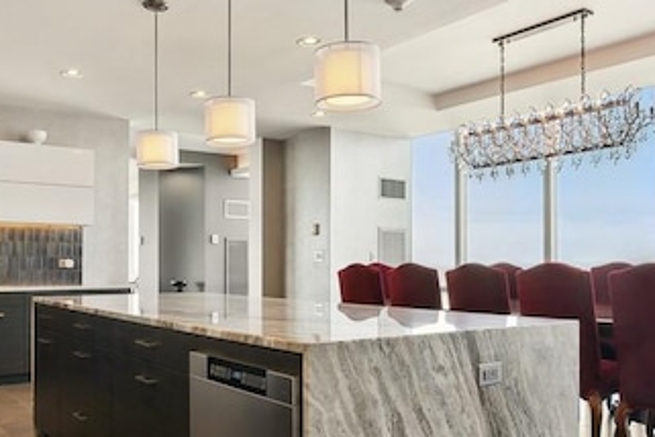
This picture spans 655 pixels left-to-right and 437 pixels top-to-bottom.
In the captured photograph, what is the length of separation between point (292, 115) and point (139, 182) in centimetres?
320

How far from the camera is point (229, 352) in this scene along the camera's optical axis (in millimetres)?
1934

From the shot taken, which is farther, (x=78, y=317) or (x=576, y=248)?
(x=576, y=248)

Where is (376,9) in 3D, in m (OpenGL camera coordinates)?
(0.28, 1.26, -4.07)

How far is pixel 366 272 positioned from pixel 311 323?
2.78 metres

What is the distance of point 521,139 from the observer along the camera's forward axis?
5584 millimetres

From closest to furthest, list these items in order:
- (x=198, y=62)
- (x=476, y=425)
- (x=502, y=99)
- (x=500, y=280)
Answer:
1. (x=476, y=425)
2. (x=500, y=280)
3. (x=198, y=62)
4. (x=502, y=99)

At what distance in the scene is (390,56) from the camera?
19.4 ft

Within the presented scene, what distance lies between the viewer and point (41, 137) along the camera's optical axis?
6056mm

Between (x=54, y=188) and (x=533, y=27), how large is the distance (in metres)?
4.41

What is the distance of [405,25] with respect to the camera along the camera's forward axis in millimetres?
4364

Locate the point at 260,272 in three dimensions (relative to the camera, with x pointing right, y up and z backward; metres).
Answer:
(-0.88, -0.70, -8.30)

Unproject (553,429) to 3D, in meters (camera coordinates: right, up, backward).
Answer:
(0.77, -0.73, -2.27)

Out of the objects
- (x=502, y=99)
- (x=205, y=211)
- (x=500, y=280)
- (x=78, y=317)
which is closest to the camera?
(x=78, y=317)

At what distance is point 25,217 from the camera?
5.88 meters

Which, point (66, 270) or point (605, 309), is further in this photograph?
point (66, 270)

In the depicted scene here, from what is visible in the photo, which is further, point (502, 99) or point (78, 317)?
point (502, 99)

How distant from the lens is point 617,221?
670cm

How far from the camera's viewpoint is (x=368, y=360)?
178 centimetres

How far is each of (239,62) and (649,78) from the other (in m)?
3.60

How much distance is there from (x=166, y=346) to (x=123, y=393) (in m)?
0.52

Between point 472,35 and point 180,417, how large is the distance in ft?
13.9

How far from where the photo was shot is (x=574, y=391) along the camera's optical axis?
93.5 inches
